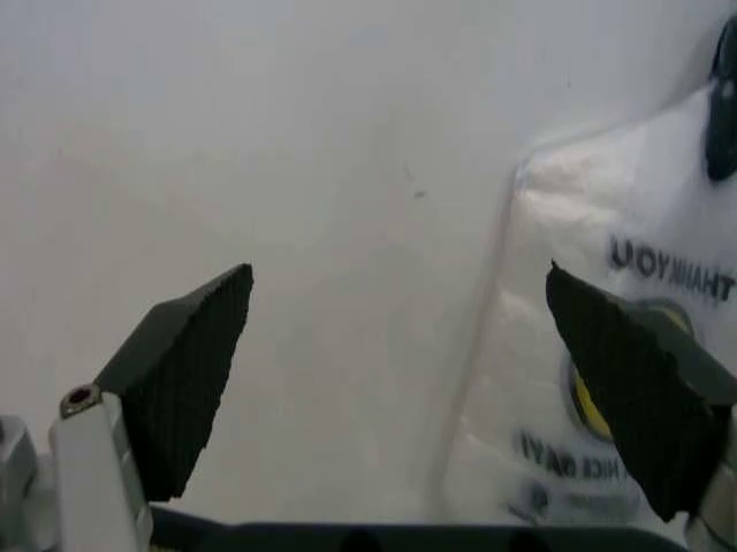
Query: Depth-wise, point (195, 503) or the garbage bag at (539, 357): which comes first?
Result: the garbage bag at (539, 357)
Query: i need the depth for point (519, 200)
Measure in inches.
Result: 13.9 in
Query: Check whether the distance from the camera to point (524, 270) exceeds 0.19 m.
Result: yes
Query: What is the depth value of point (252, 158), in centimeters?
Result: 36.1 cm
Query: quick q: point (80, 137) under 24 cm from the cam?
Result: no
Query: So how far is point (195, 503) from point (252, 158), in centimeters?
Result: 35.7 cm
